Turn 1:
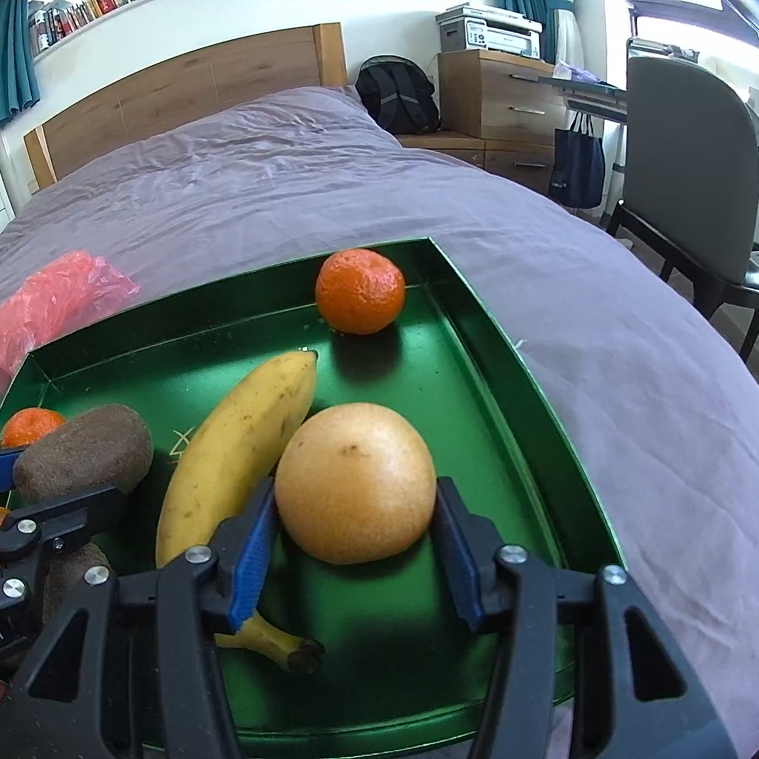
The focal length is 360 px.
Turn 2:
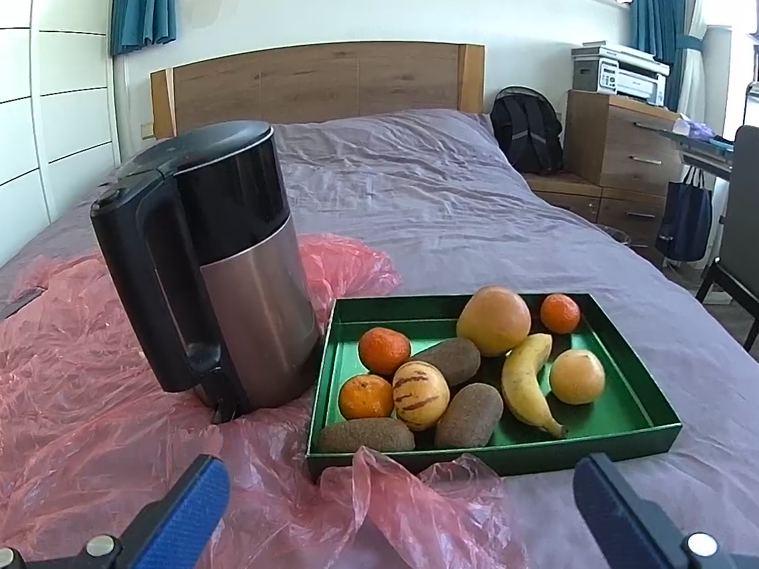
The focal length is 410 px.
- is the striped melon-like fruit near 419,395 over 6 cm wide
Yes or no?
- no
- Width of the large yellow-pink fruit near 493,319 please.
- approx. 6.4 cm
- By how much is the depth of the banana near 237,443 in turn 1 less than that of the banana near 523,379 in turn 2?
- 22.1 cm
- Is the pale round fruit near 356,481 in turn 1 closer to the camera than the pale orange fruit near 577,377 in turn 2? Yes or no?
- yes
